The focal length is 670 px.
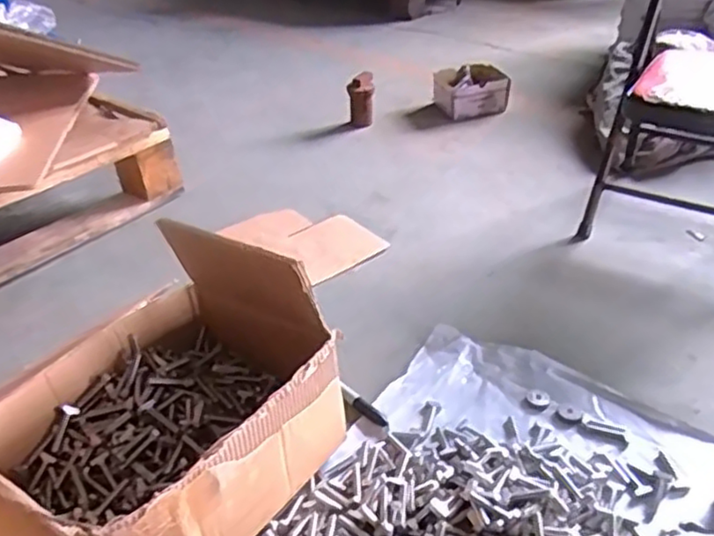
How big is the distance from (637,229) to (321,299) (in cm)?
62.2

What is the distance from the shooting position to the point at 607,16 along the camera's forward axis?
236.3cm

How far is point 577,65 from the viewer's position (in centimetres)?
199.9

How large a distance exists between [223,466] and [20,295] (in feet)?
2.44

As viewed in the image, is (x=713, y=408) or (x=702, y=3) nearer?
(x=713, y=408)

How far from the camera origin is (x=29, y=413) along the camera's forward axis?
29.95 inches

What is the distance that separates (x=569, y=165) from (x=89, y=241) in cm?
105.0

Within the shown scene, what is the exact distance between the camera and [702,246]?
1.21 m

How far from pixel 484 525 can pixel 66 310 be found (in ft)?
2.67

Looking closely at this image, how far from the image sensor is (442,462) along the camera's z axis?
808 millimetres

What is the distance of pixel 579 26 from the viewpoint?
2.34 m

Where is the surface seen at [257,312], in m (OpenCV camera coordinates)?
(-0.123, 0.055, 0.824)

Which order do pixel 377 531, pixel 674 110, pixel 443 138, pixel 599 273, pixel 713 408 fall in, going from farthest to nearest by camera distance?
pixel 443 138, pixel 599 273, pixel 674 110, pixel 713 408, pixel 377 531

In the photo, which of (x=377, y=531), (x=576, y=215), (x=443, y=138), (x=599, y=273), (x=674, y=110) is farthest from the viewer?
(x=443, y=138)

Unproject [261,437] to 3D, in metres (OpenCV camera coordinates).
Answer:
(-0.098, 0.174, 0.684)

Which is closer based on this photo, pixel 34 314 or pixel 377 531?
pixel 377 531

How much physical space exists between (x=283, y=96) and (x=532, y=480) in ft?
4.76

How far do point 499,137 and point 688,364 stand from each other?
82.9 cm

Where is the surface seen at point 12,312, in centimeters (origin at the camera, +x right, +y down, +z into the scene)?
(-58.6, 7.6, 113.5)

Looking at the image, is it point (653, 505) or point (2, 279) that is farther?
point (2, 279)

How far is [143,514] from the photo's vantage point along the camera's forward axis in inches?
22.75

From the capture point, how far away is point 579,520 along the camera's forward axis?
27.79 inches

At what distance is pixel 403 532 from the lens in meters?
0.73
